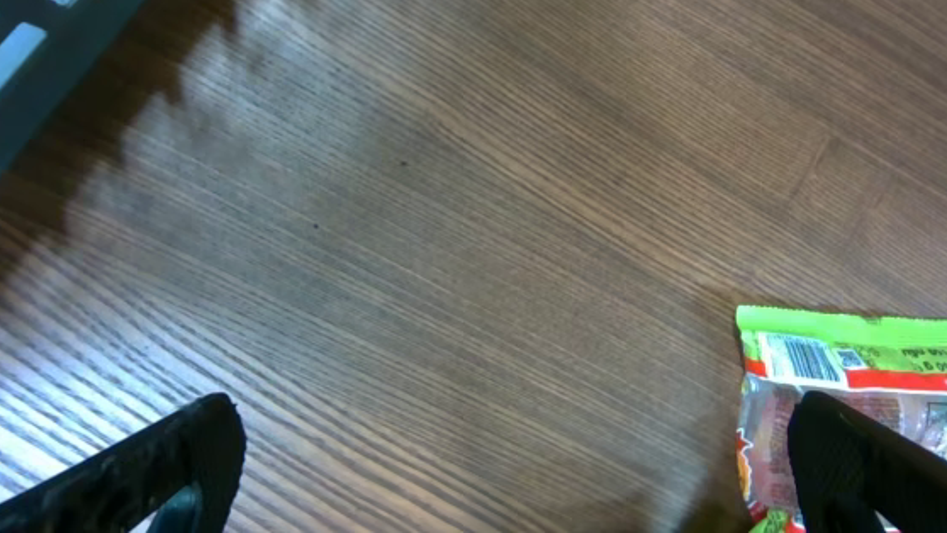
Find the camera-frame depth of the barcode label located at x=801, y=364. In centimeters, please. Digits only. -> 25.4
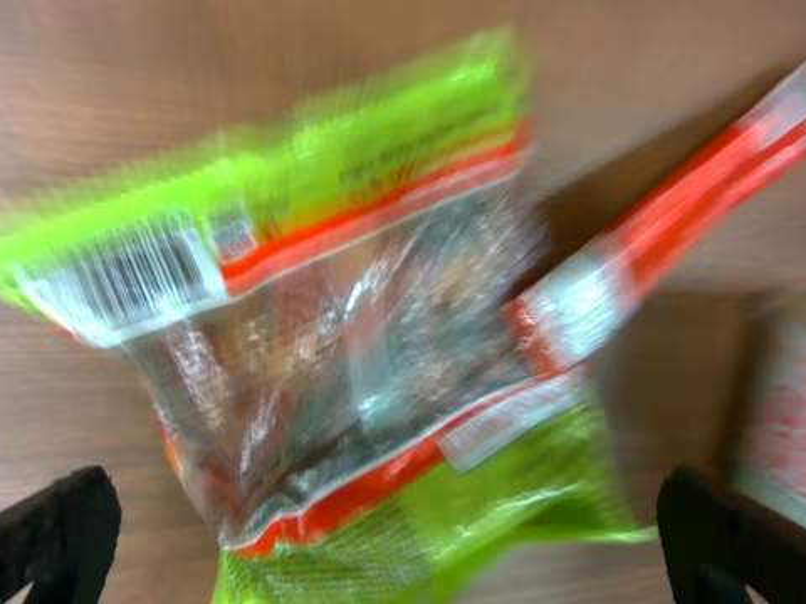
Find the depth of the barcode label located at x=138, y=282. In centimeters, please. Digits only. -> 12.0
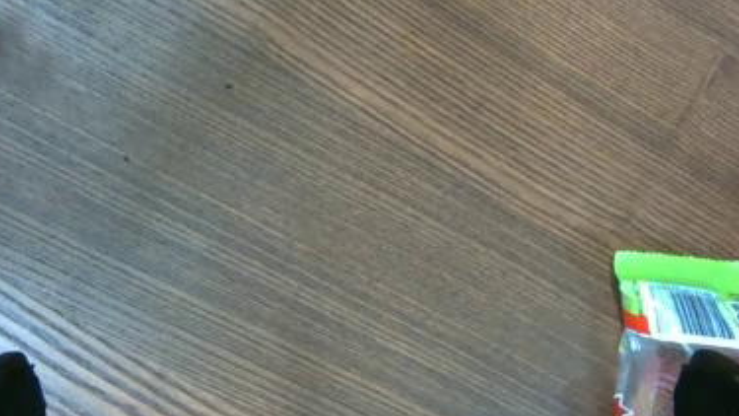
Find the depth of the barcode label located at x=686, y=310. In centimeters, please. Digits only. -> 25.5
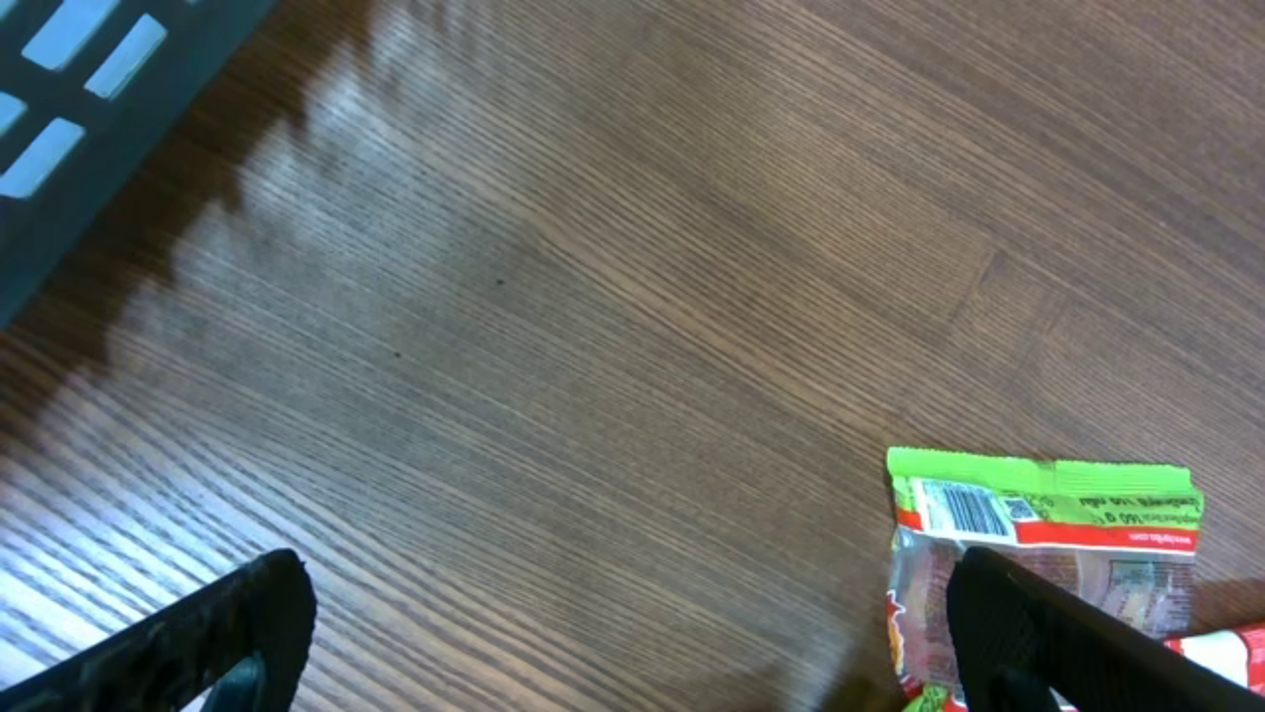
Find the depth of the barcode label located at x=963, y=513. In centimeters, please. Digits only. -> 25.5
